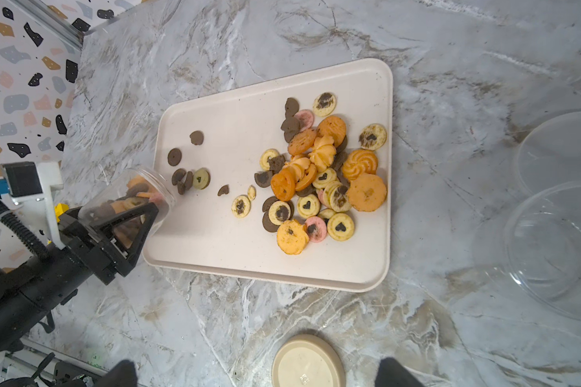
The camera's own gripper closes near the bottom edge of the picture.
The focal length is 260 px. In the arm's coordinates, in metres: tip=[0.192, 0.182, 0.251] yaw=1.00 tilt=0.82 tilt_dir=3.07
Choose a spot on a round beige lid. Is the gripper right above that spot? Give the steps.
Round beige lid: pixel (308, 370)
Where the gripper would land: (354, 316)
Gap right in the picture ~ -0.050 m
Gap up in the picture ~ -0.055 m
Picture right, in the arm's axes = (cos(yaw), sin(yaw)) = (cos(1.00), sin(1.00)) = (0.540, 0.841)
Picture up, in the arm's axes = (-sin(yaw), cos(yaw)) = (-0.841, 0.540)
Move = gap right * picture right + gap up * picture up = -0.050 * (0.540, 0.841) + (-0.055) * (-0.841, 0.540) = (0.019, -0.072) m
New position = tip + move = (0.192, 0.182) + (0.019, -0.072) = (0.211, 0.110) m
Length of the move = sqrt(0.019**2 + (-0.072)**2) = 0.074 m
Lined up (within 0.02 m)? 0.074 >= 0.02, so no
